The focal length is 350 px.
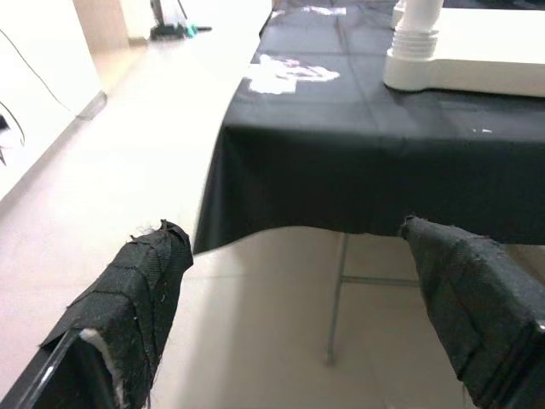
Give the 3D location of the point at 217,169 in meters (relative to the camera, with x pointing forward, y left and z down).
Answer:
(0.311, 0.053, -0.030)

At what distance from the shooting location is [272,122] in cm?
32.1

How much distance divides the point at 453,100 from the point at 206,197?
0.26m

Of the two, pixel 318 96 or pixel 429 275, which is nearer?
pixel 429 275

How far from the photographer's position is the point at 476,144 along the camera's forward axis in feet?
0.93

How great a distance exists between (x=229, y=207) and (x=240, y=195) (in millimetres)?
15

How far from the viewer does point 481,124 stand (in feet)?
1.00

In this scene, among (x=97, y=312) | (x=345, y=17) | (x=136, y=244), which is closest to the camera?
(x=97, y=312)

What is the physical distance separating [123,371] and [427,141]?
28.3 cm

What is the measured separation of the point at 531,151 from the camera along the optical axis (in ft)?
0.91

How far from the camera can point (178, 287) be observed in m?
0.09

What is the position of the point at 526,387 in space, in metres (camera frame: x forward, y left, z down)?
(0.063, -0.046, 0.034)

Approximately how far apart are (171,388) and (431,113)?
0.83m

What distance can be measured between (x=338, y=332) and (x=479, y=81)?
2.426 feet

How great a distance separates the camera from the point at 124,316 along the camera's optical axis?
0.212ft

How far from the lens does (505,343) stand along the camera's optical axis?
0.06m

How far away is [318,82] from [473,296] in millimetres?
364

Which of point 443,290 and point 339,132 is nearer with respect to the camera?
point 443,290

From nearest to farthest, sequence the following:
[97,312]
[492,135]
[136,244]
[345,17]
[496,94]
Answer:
[97,312]
[136,244]
[492,135]
[496,94]
[345,17]

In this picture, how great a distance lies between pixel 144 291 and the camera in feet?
0.23

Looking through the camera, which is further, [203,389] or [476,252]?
[203,389]

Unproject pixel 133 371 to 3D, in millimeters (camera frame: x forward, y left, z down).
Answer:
(69, 29, 34)

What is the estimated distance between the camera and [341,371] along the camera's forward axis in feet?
2.74
